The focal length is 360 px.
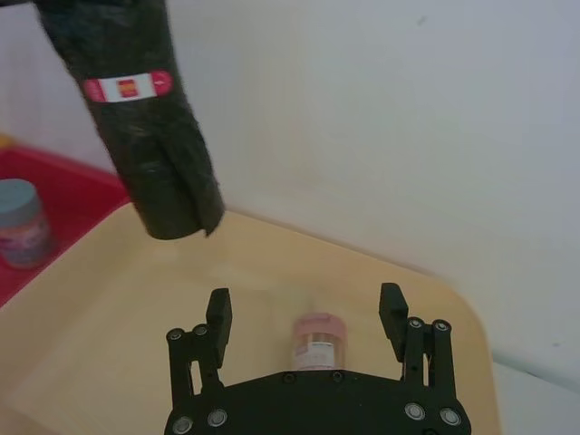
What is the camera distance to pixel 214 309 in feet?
0.51

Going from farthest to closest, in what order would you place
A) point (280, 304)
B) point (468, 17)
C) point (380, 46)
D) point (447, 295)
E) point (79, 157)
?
point (79, 157)
point (280, 304)
point (447, 295)
point (380, 46)
point (468, 17)

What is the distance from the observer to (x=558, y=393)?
1.100 feet

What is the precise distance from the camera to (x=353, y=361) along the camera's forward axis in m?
0.33

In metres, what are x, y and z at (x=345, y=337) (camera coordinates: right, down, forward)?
(0.052, 0.115, 0.340)

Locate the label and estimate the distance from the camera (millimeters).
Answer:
(128, 89), 147 millimeters

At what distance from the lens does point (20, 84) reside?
1.228 feet

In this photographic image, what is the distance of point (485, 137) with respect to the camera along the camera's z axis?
0.25 meters

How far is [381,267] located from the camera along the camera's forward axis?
0.34 meters

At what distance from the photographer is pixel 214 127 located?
0.33m

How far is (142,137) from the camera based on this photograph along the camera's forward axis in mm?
159

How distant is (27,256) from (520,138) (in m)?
0.43

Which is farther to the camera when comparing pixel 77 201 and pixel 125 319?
pixel 77 201

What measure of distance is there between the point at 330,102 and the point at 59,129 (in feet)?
1.02

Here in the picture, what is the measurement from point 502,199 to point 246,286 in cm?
24.9

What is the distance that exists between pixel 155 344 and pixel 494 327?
1.062 feet

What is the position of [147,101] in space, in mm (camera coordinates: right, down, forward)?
(-62, -50, 152)

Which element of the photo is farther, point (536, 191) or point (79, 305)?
point (79, 305)
